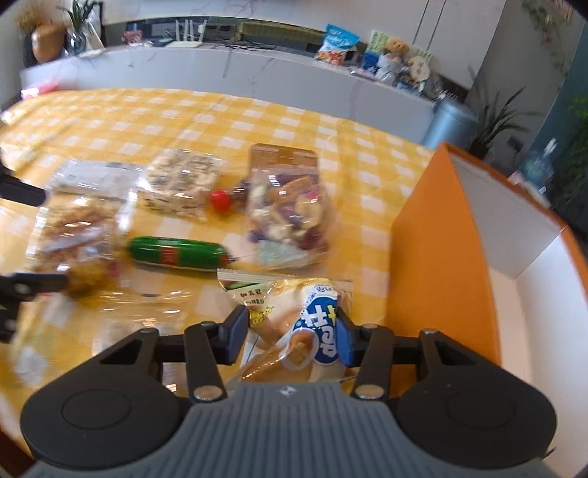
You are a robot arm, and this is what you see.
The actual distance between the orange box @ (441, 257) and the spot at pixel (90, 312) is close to 24.7 cm.
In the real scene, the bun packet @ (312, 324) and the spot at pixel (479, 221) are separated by 24.1 cm, point to point.
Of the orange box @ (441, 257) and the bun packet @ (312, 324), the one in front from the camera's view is the bun packet.
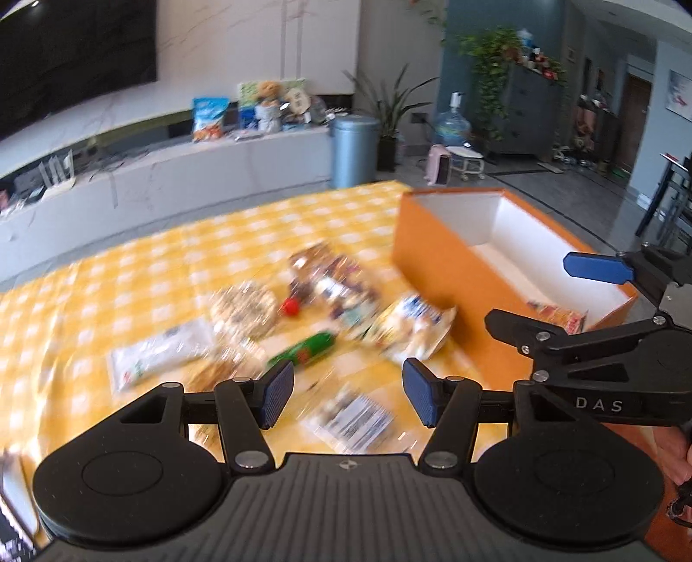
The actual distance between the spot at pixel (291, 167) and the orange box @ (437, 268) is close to 146.6 cm.
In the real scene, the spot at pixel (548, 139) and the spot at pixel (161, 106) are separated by 347.8 cm, point to point.
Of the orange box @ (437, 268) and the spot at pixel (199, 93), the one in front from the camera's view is the orange box @ (437, 268).
